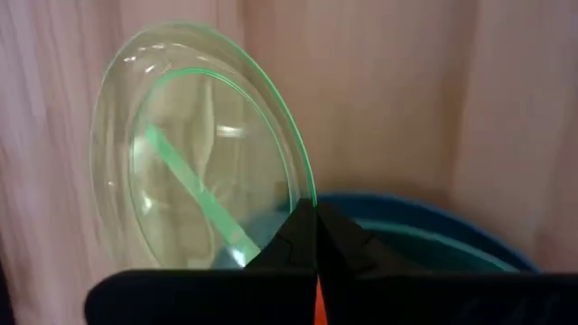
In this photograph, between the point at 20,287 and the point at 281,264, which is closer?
the point at 281,264

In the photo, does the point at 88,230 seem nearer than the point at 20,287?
Yes

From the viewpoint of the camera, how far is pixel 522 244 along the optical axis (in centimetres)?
17.0

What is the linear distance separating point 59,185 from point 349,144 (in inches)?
11.93

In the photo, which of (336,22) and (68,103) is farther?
(68,103)

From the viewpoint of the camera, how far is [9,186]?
33.2 centimetres

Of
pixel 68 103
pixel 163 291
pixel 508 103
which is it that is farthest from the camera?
pixel 68 103

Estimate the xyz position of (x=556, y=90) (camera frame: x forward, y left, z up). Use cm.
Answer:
(15.2, -13.9, 3.9)

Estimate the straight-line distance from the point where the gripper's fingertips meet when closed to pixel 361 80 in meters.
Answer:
0.108

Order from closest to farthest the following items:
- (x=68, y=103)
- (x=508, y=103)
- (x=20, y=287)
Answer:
1. (x=508, y=103)
2. (x=68, y=103)
3. (x=20, y=287)

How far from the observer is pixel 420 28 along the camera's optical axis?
167 millimetres

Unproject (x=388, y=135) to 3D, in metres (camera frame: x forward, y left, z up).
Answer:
(0.184, -0.061, 0.018)

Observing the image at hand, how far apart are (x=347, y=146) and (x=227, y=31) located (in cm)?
11.8

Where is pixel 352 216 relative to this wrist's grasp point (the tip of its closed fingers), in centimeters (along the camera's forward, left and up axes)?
(7.0, -2.7, -1.2)

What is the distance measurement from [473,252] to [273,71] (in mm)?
162

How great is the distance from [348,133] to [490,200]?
93 millimetres

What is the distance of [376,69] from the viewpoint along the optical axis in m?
0.179

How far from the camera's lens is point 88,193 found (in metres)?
0.289

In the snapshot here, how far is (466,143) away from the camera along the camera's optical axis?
0.558 feet

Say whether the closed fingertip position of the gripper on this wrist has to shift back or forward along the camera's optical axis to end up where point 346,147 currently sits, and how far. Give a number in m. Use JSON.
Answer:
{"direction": "forward", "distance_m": 0.085}

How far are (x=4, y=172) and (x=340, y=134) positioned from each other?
15.20 inches

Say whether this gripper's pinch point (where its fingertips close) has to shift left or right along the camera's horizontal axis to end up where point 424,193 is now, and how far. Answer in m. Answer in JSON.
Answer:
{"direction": "right", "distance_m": 0.074}

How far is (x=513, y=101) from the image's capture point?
0.159m

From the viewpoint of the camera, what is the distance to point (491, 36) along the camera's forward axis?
0.156 metres

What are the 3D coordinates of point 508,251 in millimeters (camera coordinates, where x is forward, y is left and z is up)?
(152, -114, -45)

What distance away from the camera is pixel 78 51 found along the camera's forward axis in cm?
25.9
